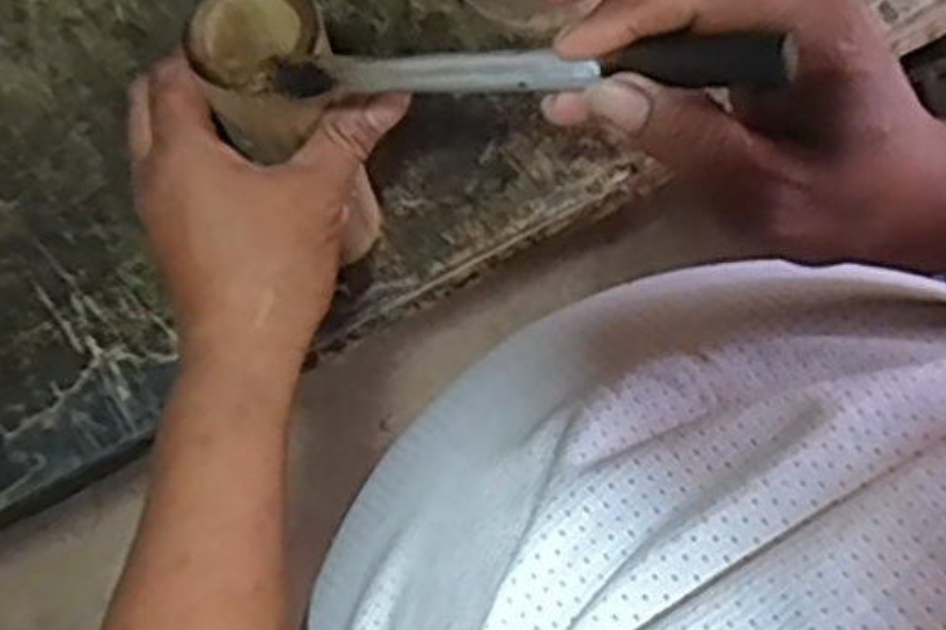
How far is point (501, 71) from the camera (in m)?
0.341
